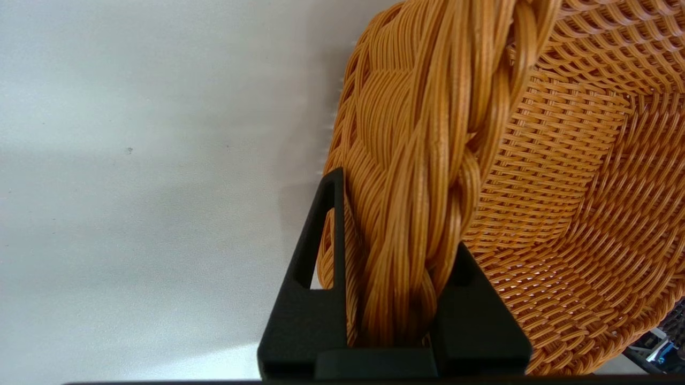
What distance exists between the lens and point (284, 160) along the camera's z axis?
0.505 ft

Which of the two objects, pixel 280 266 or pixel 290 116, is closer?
pixel 290 116

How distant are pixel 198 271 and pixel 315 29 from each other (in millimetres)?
118

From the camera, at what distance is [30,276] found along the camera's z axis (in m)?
0.128

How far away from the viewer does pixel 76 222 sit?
12.7 centimetres

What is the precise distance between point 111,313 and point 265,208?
8.1cm

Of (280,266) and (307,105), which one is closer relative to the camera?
(307,105)

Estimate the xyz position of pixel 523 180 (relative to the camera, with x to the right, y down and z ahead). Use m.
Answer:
(0.110, -0.011, 0.216)

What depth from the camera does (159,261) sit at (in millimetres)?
149

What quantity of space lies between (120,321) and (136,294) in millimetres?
16

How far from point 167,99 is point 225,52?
0.087 feet

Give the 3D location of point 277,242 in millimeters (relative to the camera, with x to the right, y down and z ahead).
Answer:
(-35, 23, 174)

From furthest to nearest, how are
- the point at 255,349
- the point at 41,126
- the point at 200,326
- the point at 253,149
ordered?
the point at 255,349 → the point at 200,326 → the point at 253,149 → the point at 41,126

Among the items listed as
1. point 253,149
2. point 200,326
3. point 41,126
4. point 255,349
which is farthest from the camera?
point 255,349

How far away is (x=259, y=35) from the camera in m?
0.125

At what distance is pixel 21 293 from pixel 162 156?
7.5cm

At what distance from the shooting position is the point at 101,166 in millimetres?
122

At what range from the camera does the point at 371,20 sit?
0.142 m

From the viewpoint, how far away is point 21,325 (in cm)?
13.6

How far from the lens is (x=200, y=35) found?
117 millimetres

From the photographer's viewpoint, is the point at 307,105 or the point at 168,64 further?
the point at 307,105

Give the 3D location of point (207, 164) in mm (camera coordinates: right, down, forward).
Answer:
(-57, -13, 139)

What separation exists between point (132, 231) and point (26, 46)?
0.229 ft
